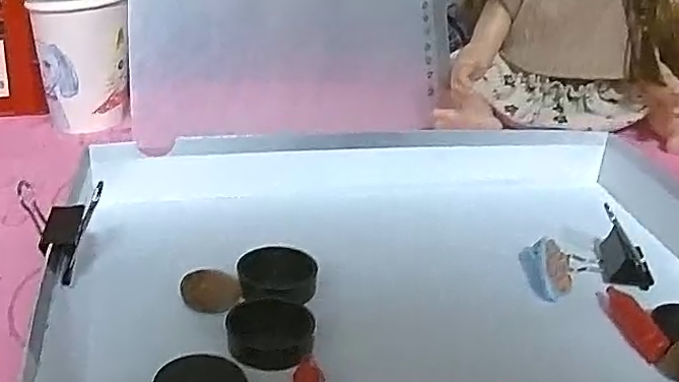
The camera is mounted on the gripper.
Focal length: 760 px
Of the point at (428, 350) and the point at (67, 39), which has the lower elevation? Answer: the point at (428, 350)
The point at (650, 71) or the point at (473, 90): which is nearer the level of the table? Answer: the point at (473, 90)
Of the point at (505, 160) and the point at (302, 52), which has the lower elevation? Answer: the point at (505, 160)
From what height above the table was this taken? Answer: 178 millimetres
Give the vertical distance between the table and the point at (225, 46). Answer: 51 millimetres
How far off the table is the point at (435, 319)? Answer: 0 millimetres
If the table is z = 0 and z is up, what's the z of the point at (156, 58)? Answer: 47 millimetres
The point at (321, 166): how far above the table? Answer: 17 millimetres
